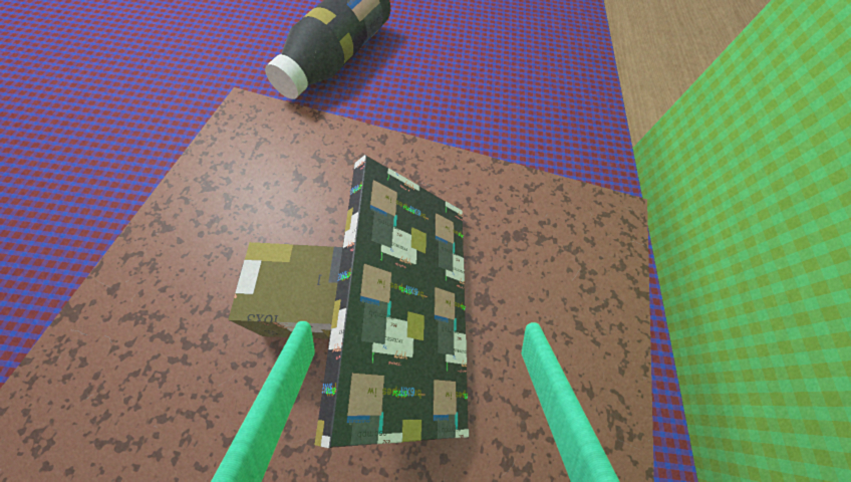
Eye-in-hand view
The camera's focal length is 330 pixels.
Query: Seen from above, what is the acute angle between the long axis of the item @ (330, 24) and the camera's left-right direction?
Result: Approx. 63 degrees.
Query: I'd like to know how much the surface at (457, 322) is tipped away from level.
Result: Approx. 40 degrees.
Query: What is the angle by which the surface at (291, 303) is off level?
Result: Approx. 0 degrees.
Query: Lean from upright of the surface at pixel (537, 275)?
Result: Approx. 90 degrees.
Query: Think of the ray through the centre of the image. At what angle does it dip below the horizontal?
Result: Approx. 64 degrees.
